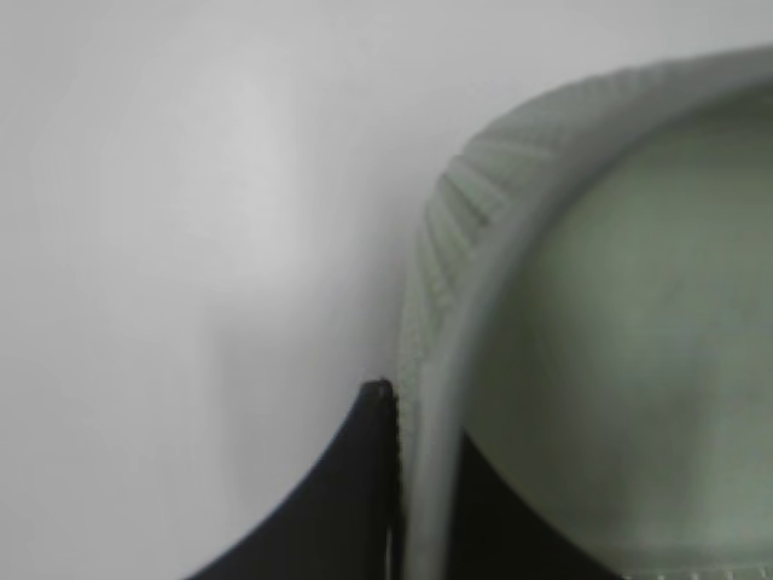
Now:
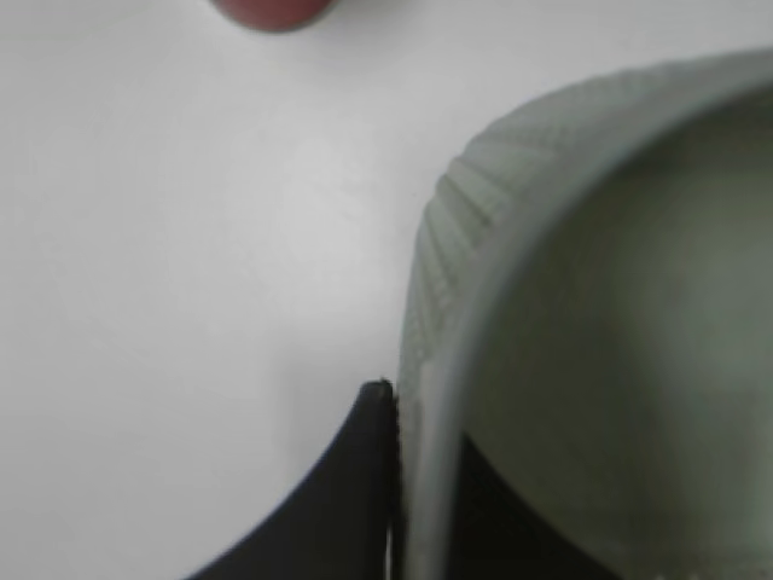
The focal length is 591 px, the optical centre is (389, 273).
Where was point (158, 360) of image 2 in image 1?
[123, 264]
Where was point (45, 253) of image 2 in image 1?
out of view
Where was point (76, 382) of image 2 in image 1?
[26, 283]
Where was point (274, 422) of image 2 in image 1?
[250, 335]
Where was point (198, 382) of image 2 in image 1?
[168, 290]
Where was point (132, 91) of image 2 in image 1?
out of view
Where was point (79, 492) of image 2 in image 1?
[28, 402]
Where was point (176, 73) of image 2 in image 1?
out of view
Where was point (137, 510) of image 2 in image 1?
[94, 422]
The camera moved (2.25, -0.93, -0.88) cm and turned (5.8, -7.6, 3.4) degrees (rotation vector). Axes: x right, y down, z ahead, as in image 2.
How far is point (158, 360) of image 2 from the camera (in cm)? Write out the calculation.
Match in image 1: (123, 264)
Lens distortion: small
Corrected for the turn = (123, 264) rotated by (-5.8, 7.6, -3.4) degrees = (213, 336)
Disparity in x = 213 − 158 = 55 px
Pixels from centre = 213 − 389 = -176 px
Depth = (focal length × move right − pixels from centre × move ahead) / disparity = (591 × 2.25 − (-176) × (-0.88)) / 55 = (1329.75 − 154.88) / 55 = 1174.87 / 55 = 21.4 cm
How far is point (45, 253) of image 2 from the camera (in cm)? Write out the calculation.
Match in image 1: out of view, so can't triangulate
Estimated depth ≈ 21.5 cm
